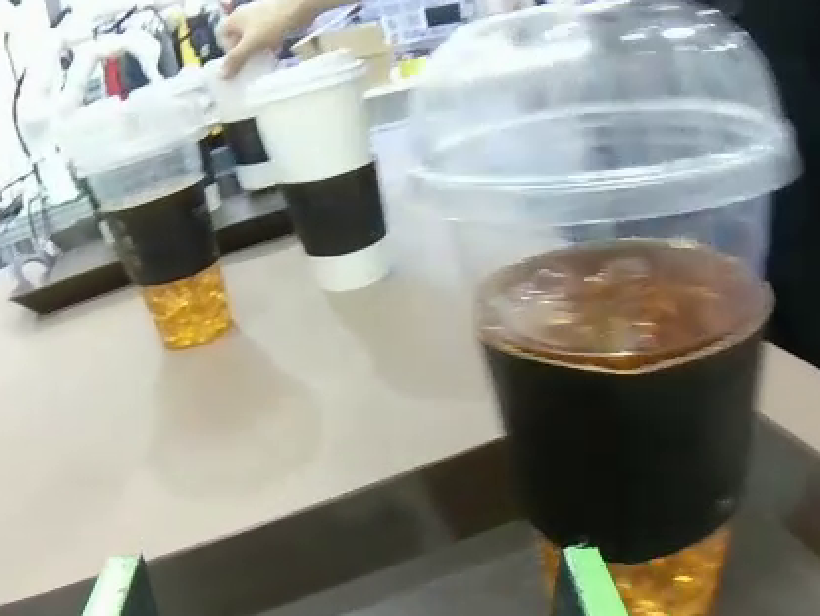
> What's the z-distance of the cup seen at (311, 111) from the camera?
464 mm
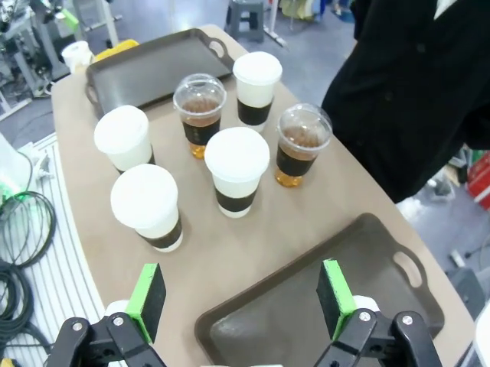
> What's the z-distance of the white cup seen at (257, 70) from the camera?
469 mm
